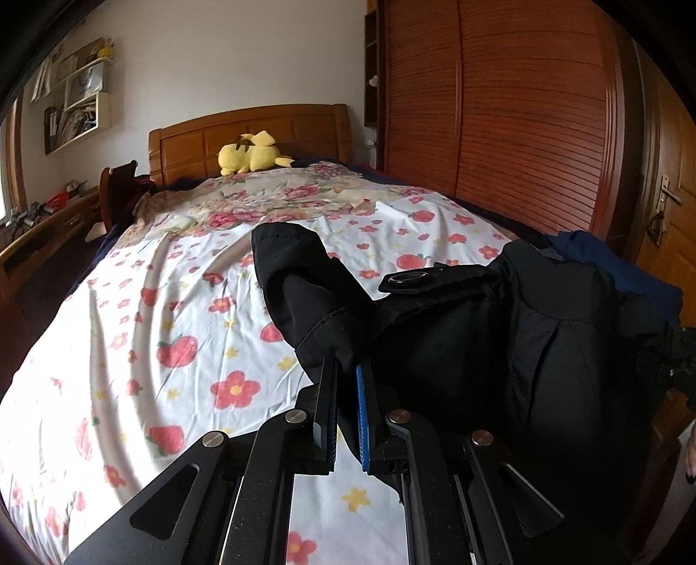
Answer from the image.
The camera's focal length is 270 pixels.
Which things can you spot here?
Bed, black garment, yellow plush toy, wardrobe, wall shelf, door, gripper
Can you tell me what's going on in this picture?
A black gripper is in front of a dark garment at the edge of a bed with a floral sheet, with a yellow plush toy near the headboard and a wooden wardrobe behind.
how much farther is the point at (164, 456) compared to the point at (401, 288)
Depth difference is 1.7 in.
Determine whether the point at (505, 502) or the point at (279, 191) is closer to the camera.
The closer one is the point at (505, 502).
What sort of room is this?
It's a bedroom with a large bed and a wooden wardrobe.
Distance of the point at (236, 347) from the lens?
14.7 in from the camera.
The bed at pixel (130, 347) — depth?
It's 13.4 in away.
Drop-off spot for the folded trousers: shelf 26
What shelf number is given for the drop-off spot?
Shelf 26
